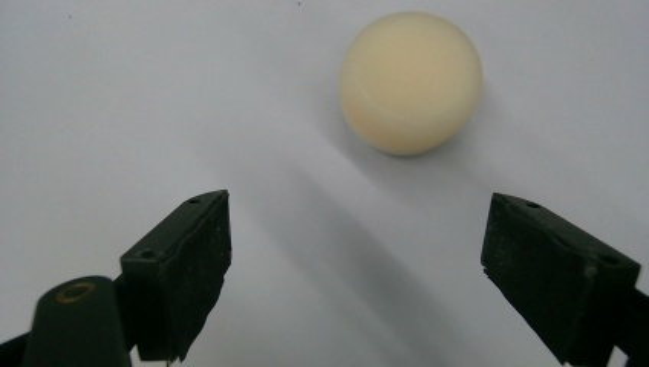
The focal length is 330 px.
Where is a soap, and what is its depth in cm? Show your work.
Position in the image: (412, 81)
Edge pixels: (340, 84), (482, 84)
Size in pixels = 482 − 340 = 142 px
Physical size ≈ 6.4 cm
Distance from the camera = focal length × physical size ÷ size in pixels = 330 × 6.4 ÷ 142 = 14.9 cm
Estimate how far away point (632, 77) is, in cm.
17.5
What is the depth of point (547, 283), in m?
0.071
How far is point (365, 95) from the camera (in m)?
0.148
